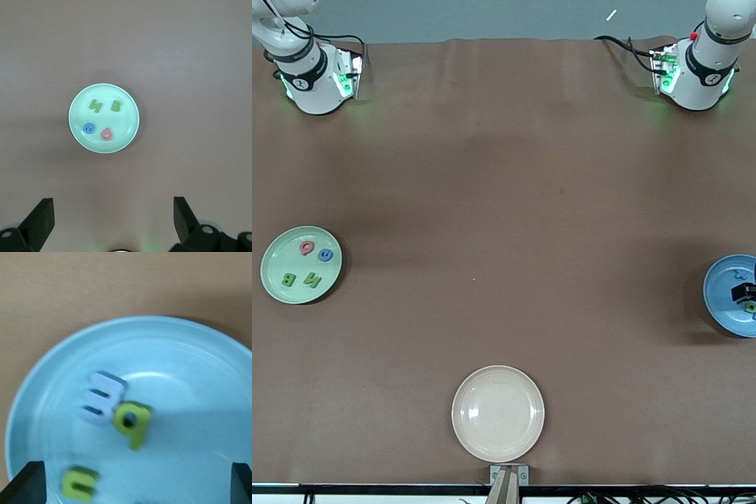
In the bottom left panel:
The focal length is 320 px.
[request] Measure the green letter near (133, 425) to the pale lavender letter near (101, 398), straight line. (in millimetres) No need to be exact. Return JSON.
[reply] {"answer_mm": 29}
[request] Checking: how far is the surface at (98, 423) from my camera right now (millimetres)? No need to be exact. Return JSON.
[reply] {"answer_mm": 227}
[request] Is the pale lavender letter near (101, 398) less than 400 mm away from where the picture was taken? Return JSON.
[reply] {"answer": true}
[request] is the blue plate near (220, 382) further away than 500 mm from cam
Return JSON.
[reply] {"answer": false}
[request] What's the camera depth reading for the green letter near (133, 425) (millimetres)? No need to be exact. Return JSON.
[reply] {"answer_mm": 222}
